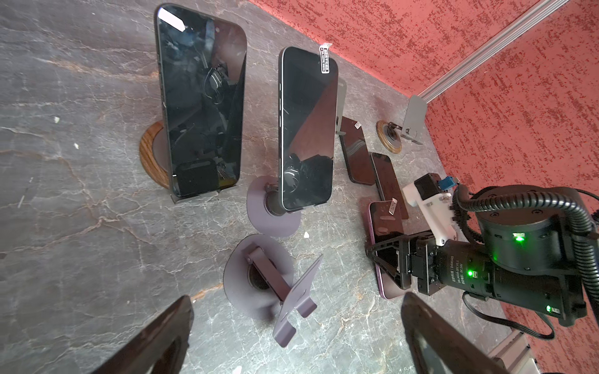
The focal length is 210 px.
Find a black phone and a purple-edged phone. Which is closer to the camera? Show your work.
Black phone: pixel (200, 43), depth ≈ 16.5 cm
Purple-edged phone: pixel (385, 225), depth ≈ 35.5 cm
Compare the depths: 16.5 < 35.5
Closer: black phone
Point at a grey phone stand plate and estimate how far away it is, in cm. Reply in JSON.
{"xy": [256, 303], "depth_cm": 23.3}
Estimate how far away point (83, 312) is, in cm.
16.3
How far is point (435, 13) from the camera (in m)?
0.557
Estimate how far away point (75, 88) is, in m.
0.217
